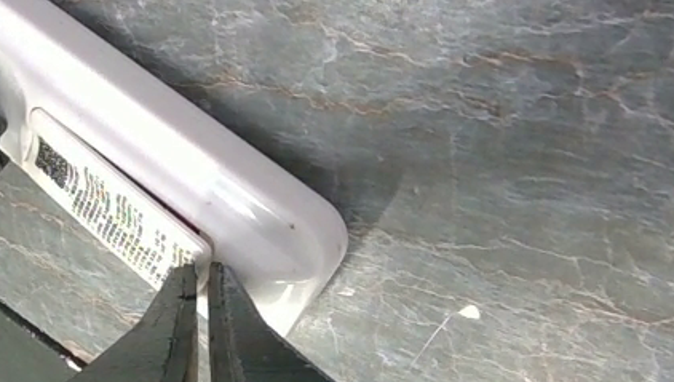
How far away does point x=470, y=85 sit from the point where this was shot in inches? Number only.
Answer: 5.1
camera to point x=574, y=55 distance pls
[inches] Number only.
Answer: 4.7
What's the distance to point x=273, y=248 from the camera position in inches? Number only.
Answer: 5.7
What distance is point x=3, y=251 from the camera at in inches? Number only.
Answer: 9.5
How do point x=50, y=366 and point x=339, y=256 compare, which is closer to the camera?
Answer: point x=339, y=256
Point x=406, y=136 is how far from the camera in inches? Number only.
Answer: 5.5
